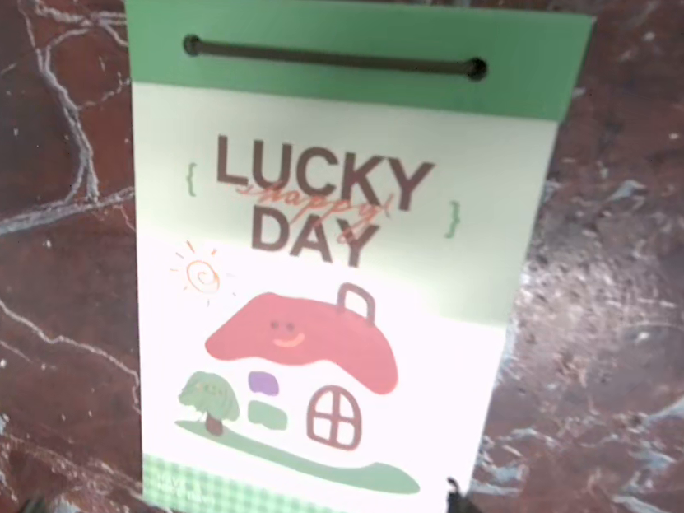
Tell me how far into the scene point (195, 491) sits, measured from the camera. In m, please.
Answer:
approximately 0.176 m
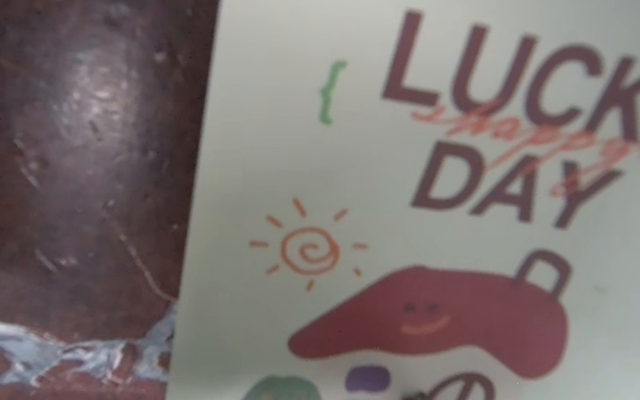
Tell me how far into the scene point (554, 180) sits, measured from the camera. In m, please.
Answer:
approximately 0.075 m
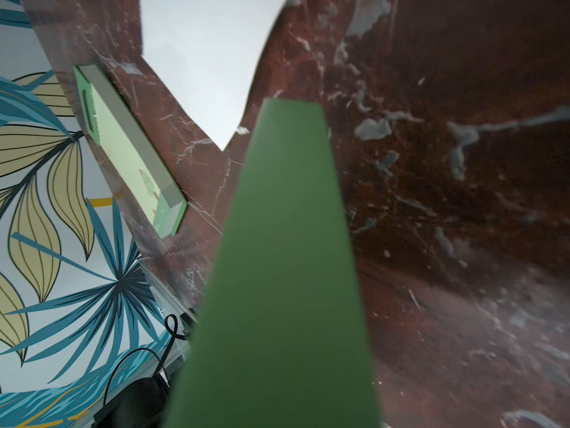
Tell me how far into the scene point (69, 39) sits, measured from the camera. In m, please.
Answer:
approximately 0.263 m
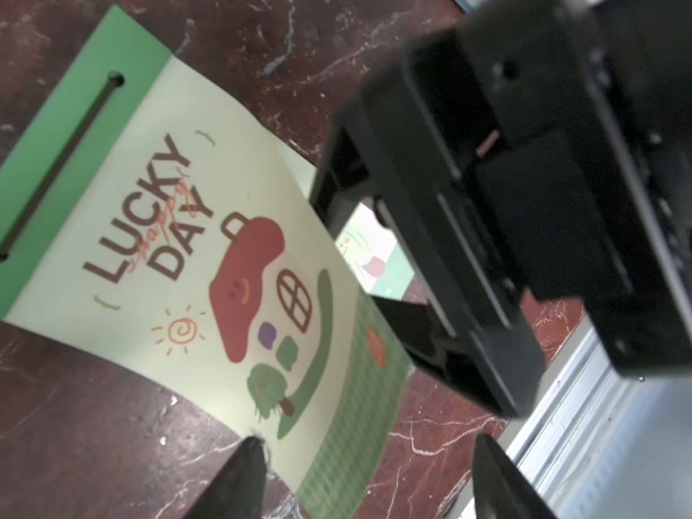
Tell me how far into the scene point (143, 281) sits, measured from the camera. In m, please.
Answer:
approximately 0.141 m
